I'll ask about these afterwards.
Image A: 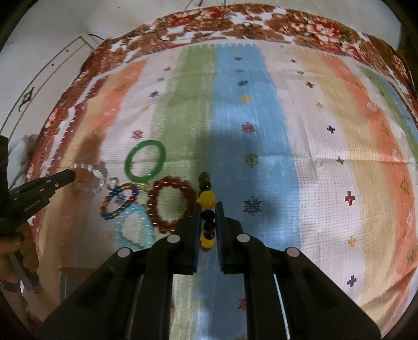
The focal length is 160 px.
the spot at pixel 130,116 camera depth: 29.4 cm.
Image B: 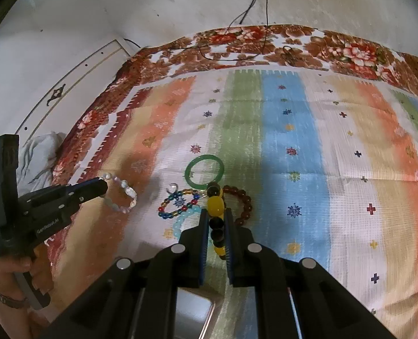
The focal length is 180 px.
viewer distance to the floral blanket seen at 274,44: 59.1 cm.
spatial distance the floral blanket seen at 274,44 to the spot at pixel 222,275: 83.8 cm.
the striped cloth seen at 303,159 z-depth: 28.5 cm.
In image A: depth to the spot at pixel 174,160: 23.0 cm.
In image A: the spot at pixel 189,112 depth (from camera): 26.7 cm.
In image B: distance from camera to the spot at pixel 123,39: 86.5 cm.
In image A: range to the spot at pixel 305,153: 19.7 cm.
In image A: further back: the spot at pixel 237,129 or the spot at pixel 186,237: The spot at pixel 237,129.
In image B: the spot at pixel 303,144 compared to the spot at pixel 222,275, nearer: The spot at pixel 222,275.
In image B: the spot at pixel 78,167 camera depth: 45.2 cm.
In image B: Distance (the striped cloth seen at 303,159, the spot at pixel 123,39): 131.1 cm.
